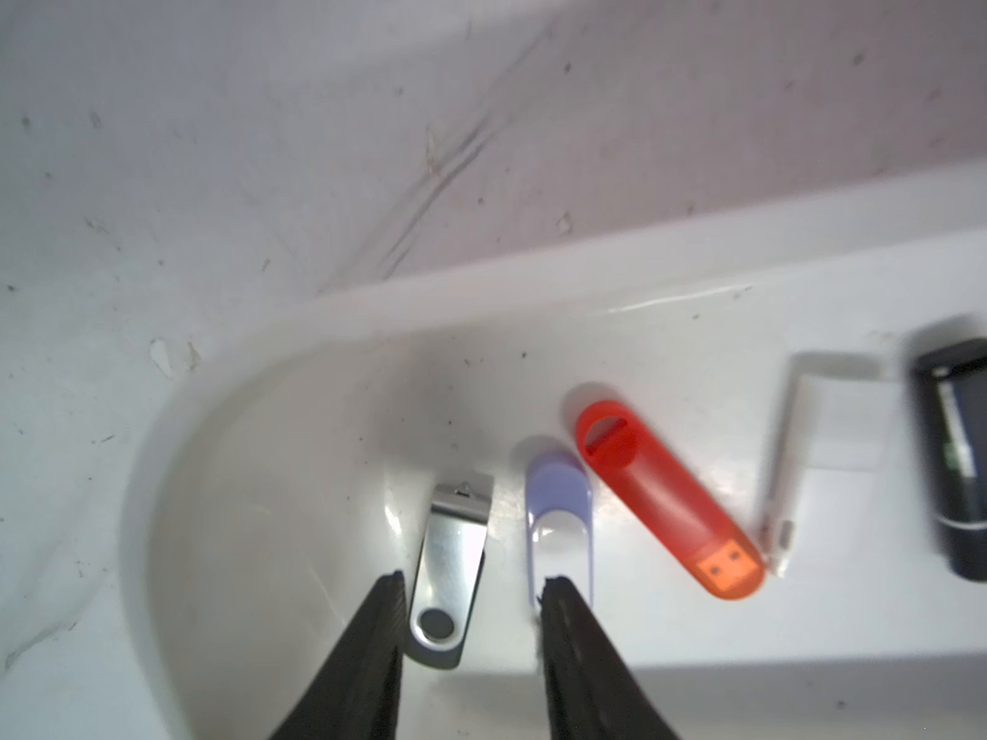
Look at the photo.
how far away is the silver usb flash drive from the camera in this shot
12.4cm
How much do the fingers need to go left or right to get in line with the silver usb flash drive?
left by 0.9cm
